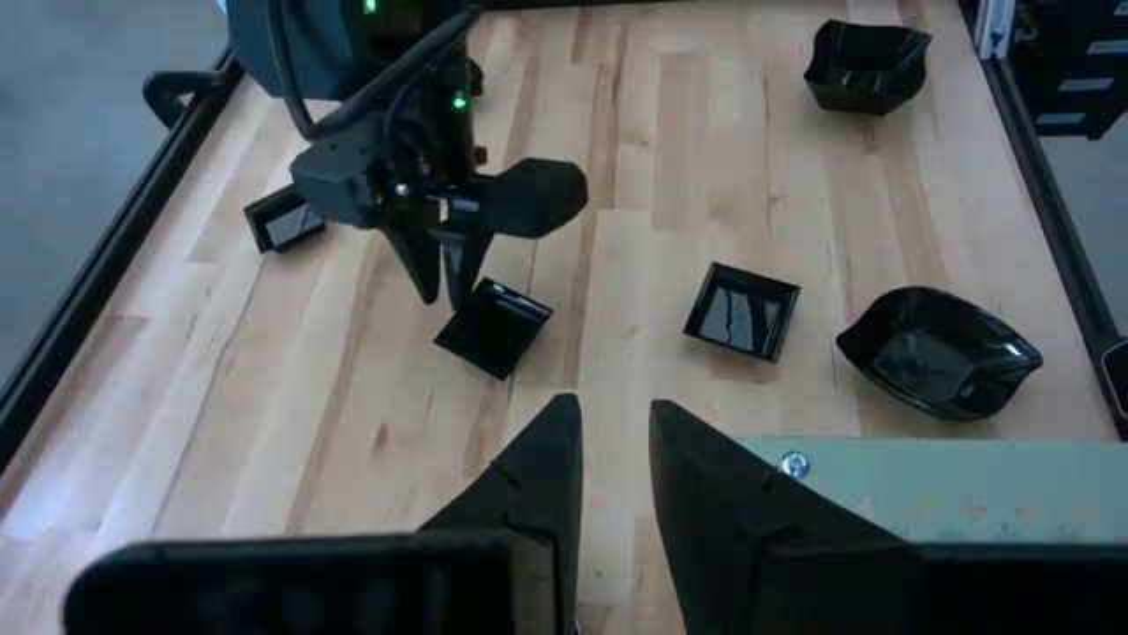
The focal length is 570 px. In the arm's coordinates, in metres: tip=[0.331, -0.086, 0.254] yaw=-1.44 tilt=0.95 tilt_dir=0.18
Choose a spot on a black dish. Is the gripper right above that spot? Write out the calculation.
Black dish: at (935, 350)
Where the gripper would land: (619, 611)
Offset right in the image: about 0.196 m
Offset up in the image: about 0.135 m
Image right, in the arm's axes = (cos(yaw), sin(yaw)) = (cos(-1.44), sin(-1.44)) = (0.130, -0.991)
Image up, in the arm's axes = (-sin(yaw), cos(yaw)) = (0.991, 0.130)
Move = offset right * image right + offset up * image up = 0.196 * (0.130, -0.991) + 0.135 * (0.991, 0.130) = (0.159, -0.177) m
New position = tip + move = (0.331, -0.086) + (0.159, -0.177) = (0.490, -0.263) m
Distance to move = sqrt(0.159^2 + (-0.177)^2) = 0.238 m
Lined up (within 0.02 m)? 0.238 >= 0.02, so no
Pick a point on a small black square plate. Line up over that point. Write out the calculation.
Small black square plate: at (746, 302)
Where the gripper would land: (619, 611)
Offset right in the image: about 0.094 m
Offset up in the image: about 0.184 m
Image right, in the arm's axes = (cos(yaw), sin(yaw)) = (cos(-1.44), sin(-1.44)) = (0.130, -0.991)
Image up, in the arm's axes = (-sin(yaw), cos(yaw)) = (0.991, 0.130)
Move = offset right * image right + offset up * image up = 0.094 * (0.130, -0.991) + 0.184 * (0.991, 0.130) = (0.195, -0.069) m
New position = tip + move = (0.331, -0.086) + (0.195, -0.069) = (0.526, -0.155) m
Distance to move = sqrt(0.195^2 + (-0.069)^2) = 0.207 m
Lined up to begin with (within 0.02 m)? 0.207 >= 0.02, so no
